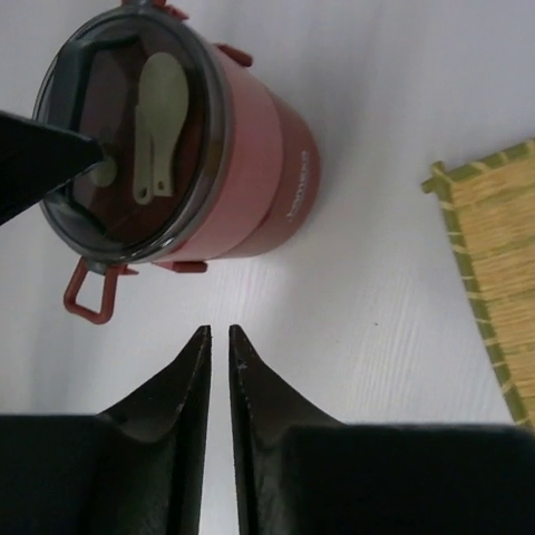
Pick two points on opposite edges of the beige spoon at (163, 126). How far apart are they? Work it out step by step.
Physical size ≈ 7.5 cm
Endpoints: (163, 52), (163, 195)
Size in pixels = 195 − 52 = 143 px
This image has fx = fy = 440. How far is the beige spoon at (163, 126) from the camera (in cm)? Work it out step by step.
Depth = focal length × physical size / size in pixels = 440 × 7.5 / 143 = 23.1 cm
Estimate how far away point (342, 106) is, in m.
0.358
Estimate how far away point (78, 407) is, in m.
0.534
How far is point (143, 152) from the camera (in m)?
0.250
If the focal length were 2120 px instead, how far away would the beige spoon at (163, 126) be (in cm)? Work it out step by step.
Depth = focal length × physical size / size in pixels = 2120 × 7.5 / 143 = 111.2 cm
